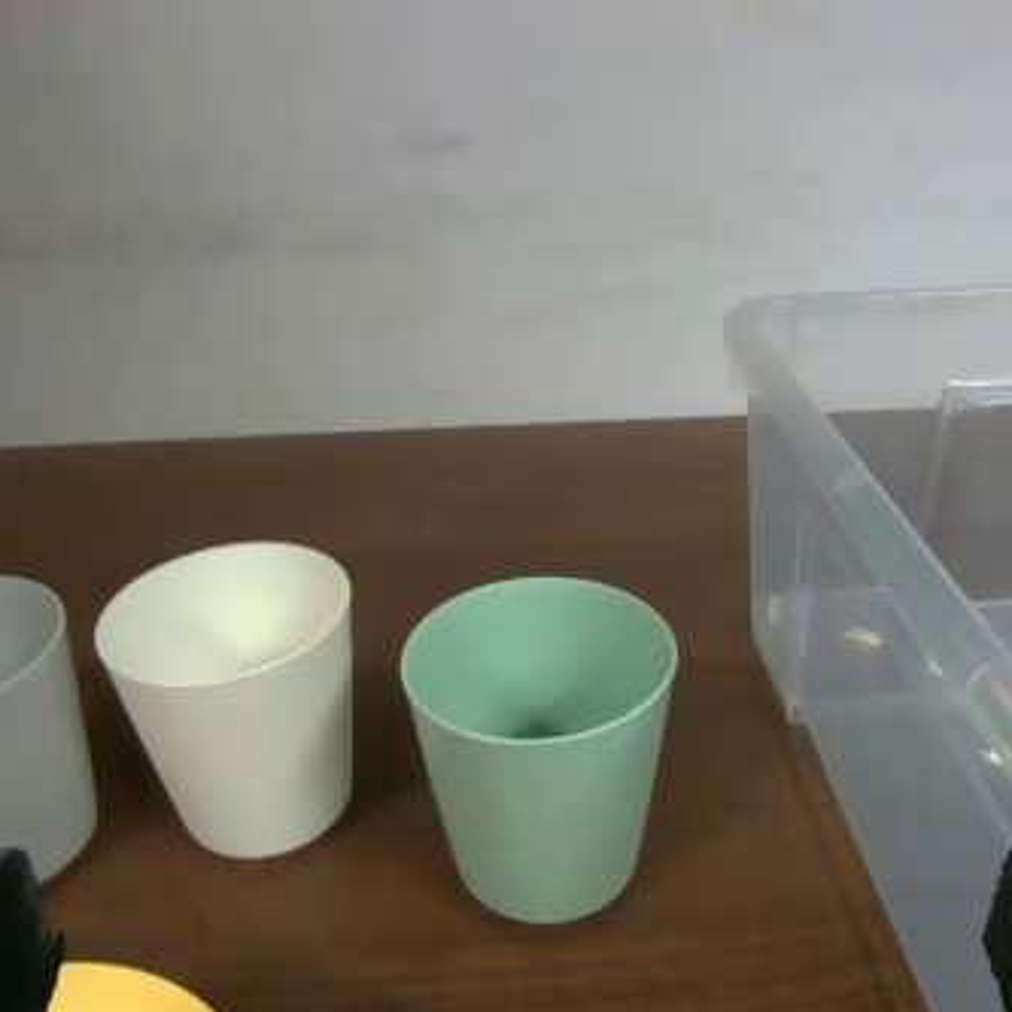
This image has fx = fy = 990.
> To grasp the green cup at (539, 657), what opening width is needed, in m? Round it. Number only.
0.07
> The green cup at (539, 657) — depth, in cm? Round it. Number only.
32
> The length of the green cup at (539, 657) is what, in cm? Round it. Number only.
10
